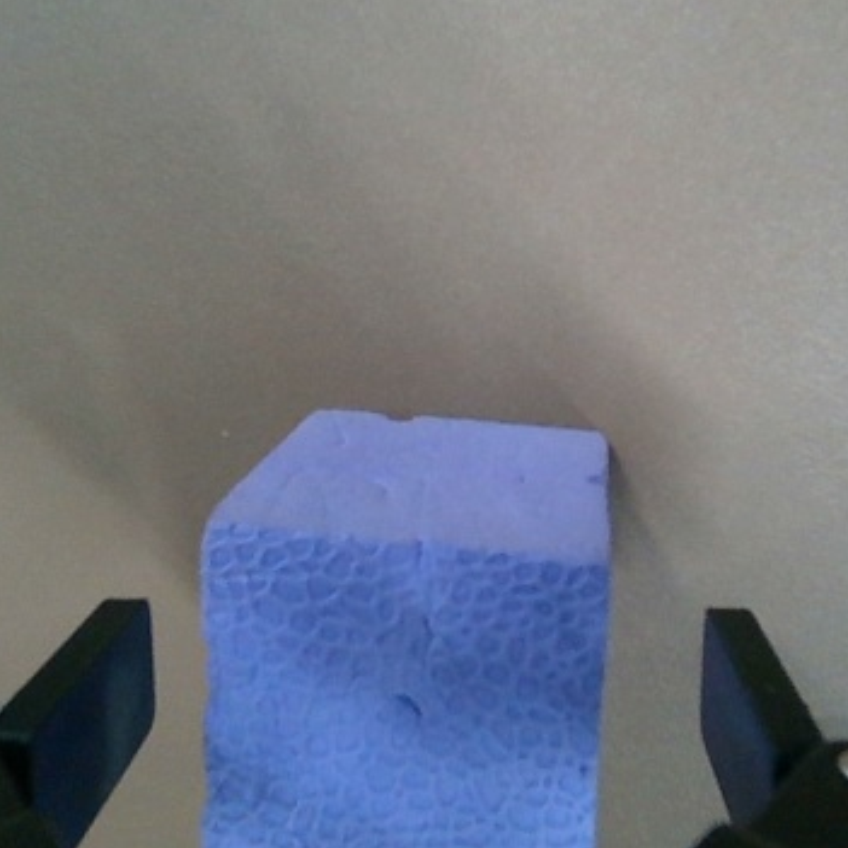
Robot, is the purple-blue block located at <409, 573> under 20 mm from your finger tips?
nope
